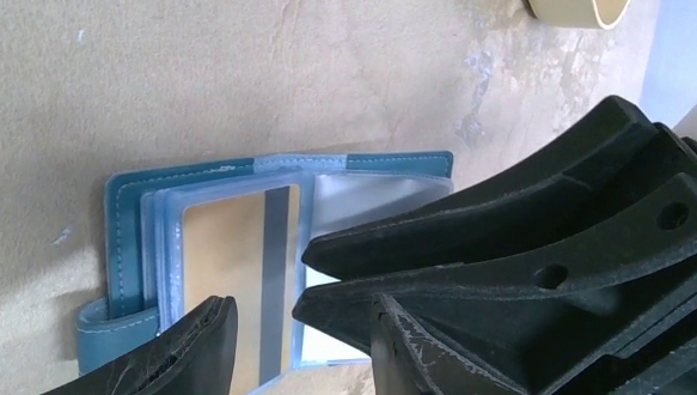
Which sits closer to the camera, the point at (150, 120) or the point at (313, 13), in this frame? The point at (150, 120).
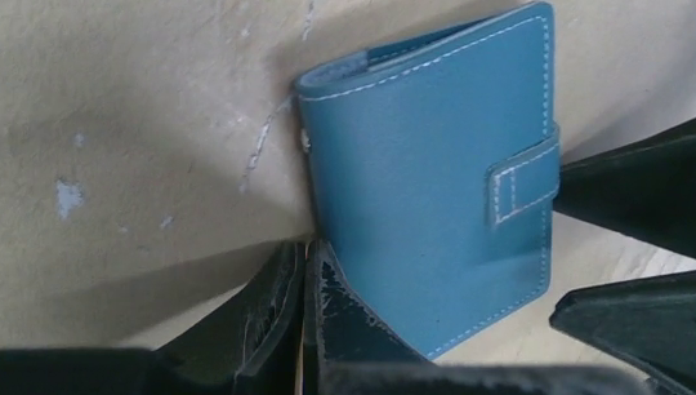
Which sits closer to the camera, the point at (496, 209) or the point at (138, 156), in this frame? The point at (138, 156).
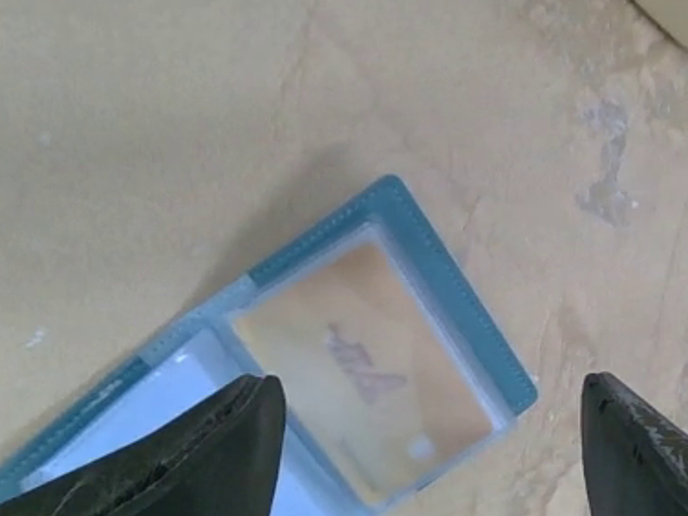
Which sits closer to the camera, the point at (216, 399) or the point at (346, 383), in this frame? The point at (216, 399).
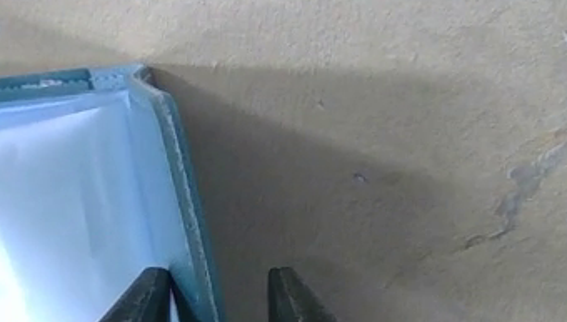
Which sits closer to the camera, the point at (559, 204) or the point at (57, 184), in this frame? The point at (559, 204).
